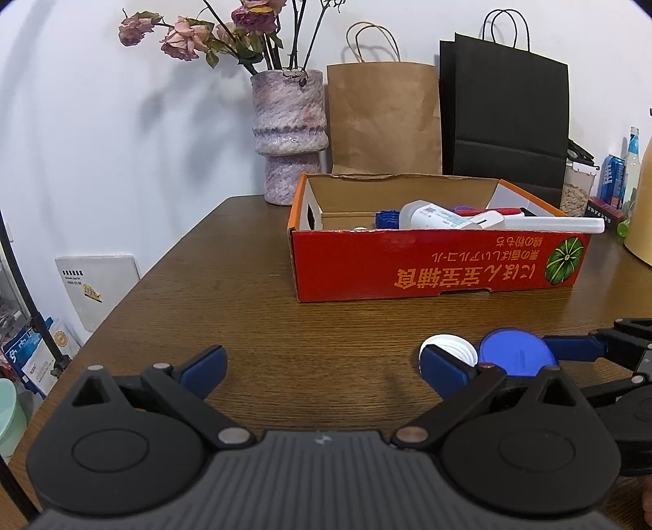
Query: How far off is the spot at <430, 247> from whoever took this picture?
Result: 24.4 cm
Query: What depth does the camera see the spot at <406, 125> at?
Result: 48.0 cm
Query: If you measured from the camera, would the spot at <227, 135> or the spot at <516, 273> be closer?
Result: The spot at <516, 273>
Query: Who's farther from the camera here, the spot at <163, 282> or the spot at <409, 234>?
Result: The spot at <163, 282>
